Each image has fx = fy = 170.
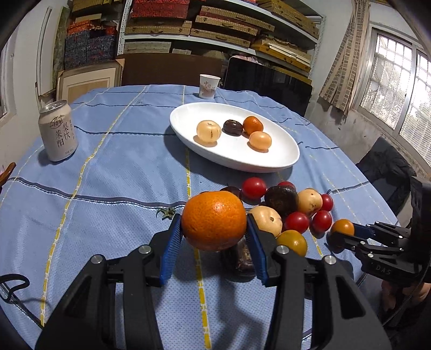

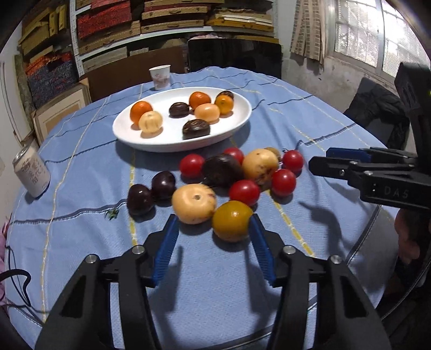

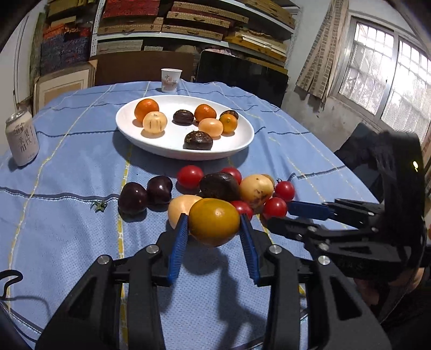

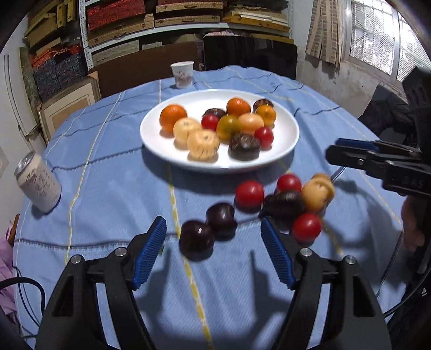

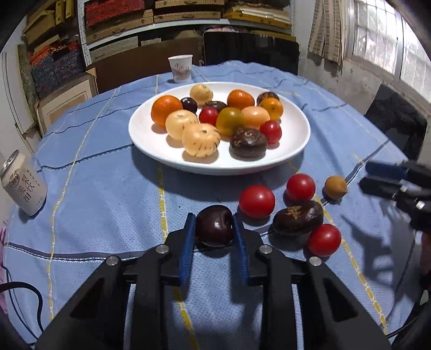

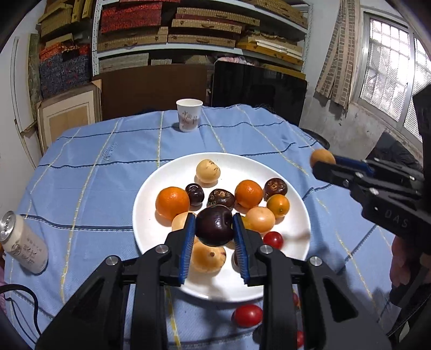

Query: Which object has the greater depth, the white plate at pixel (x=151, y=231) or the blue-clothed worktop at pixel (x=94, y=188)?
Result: The blue-clothed worktop
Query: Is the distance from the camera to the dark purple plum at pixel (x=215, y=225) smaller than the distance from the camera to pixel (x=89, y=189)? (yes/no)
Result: Yes
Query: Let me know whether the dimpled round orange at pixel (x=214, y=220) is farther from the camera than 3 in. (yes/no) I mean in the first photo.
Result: Yes
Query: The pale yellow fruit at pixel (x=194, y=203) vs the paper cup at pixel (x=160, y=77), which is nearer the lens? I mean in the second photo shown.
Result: The pale yellow fruit
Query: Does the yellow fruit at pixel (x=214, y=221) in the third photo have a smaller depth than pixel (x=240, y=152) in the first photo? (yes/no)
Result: Yes
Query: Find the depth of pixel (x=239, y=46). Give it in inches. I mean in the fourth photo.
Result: 40.7 in
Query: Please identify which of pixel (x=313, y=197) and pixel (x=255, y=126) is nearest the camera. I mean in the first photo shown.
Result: Pixel (x=313, y=197)
